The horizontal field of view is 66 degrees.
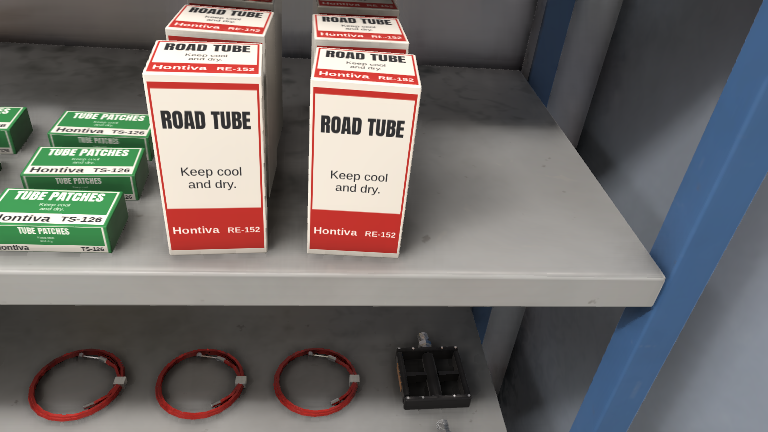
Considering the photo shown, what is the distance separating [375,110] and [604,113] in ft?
1.551

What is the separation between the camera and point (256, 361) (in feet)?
2.580

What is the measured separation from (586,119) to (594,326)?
26.3cm

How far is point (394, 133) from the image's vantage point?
1.140 ft

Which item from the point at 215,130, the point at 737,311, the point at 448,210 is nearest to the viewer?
the point at 215,130

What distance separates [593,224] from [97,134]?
0.389 meters

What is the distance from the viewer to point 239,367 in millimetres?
765

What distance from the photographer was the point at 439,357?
814mm

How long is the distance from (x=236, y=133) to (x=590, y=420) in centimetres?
39.6

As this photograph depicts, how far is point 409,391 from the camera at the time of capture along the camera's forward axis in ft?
2.524

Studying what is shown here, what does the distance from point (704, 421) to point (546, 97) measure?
1.253ft

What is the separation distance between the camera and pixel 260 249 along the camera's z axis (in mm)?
393

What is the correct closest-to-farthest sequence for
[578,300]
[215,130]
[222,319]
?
[215,130] < [578,300] < [222,319]

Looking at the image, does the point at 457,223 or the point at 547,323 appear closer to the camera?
the point at 457,223

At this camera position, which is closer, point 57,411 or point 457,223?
point 457,223

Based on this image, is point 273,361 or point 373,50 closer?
point 373,50

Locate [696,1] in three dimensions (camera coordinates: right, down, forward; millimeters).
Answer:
(290, -199, 551)

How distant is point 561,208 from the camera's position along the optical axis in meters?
0.473

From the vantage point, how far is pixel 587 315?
75.2 cm

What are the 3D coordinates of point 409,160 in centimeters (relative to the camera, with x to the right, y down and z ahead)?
(1.5, -3.4, 35.8)

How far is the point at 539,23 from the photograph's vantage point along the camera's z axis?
0.663 m

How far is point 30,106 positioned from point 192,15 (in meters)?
0.237

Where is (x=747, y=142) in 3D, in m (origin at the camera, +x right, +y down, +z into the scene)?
(0.216, -0.044, 0.353)
